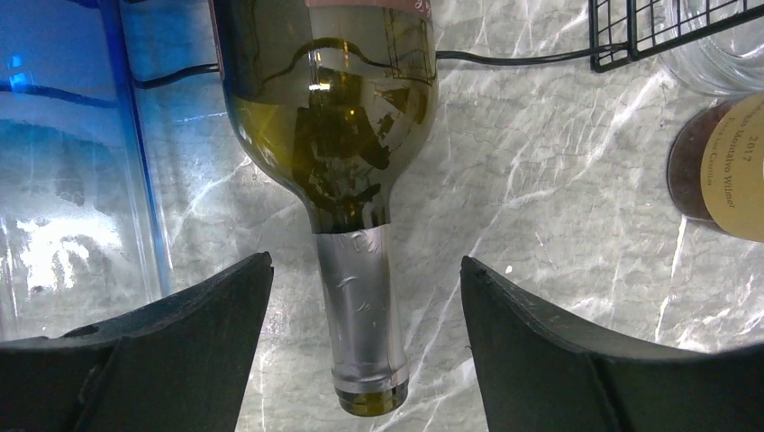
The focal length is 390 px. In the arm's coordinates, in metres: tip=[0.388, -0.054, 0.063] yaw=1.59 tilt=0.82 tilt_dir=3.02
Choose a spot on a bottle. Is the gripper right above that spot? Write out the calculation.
Bottle: pixel (327, 60)
Going straight down, the gripper lands at: (365, 264)
Error right in the picture ≈ -0.015 m
Error up in the picture ≈ 0.066 m
Picture right, in the arm's axes = (cos(yaw), sin(yaw)) = (cos(1.59), sin(1.59)) = (-0.019, 1.000)
Picture up, in the arm's axes = (-sin(yaw), cos(yaw)) = (-1.000, -0.019)
Move = error right * picture right + error up * picture up = -0.015 * (-0.019, 1.000) + 0.066 * (-1.000, -0.019) = (-0.066, -0.016) m
Goal = tip + move = (0.388, -0.054) + (-0.066, -0.016) = (0.322, -0.070) m
Distance to move = sqrt((-0.066)^2 + (-0.016)^2) = 0.068 m
Lined up (within 0.02 m)? 0.068 >= 0.02, so no
